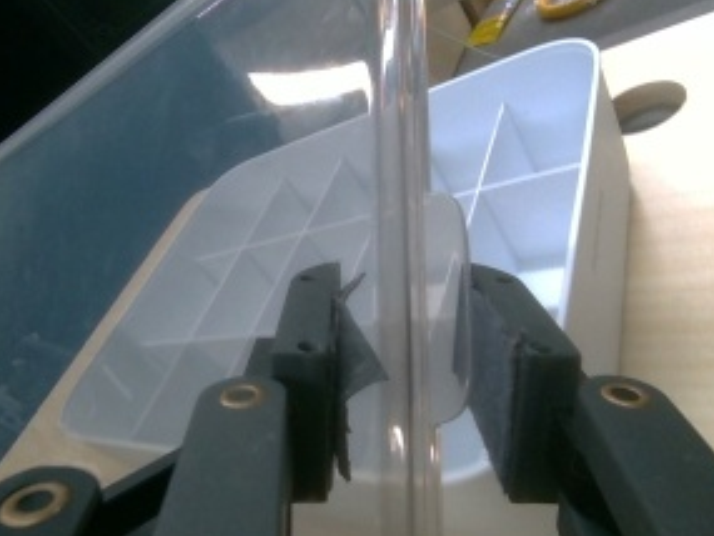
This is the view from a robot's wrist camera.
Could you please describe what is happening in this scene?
A dark two-fingered gripper is positioned around a tab on the edge of a clear plastic lid. Behind the lid is a white box divided into compartments, resting on a light wooden surface. Part of the box is seen through the transparent plastic.
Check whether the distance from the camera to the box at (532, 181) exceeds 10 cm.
yes
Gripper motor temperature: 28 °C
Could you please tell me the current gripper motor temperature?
The gripper motor temperature is 28 °C.
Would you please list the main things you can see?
Gripper fingers, clear lid, white compartment box, wooden surface
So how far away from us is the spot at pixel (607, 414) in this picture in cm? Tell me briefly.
Maybe 6.5 cm.
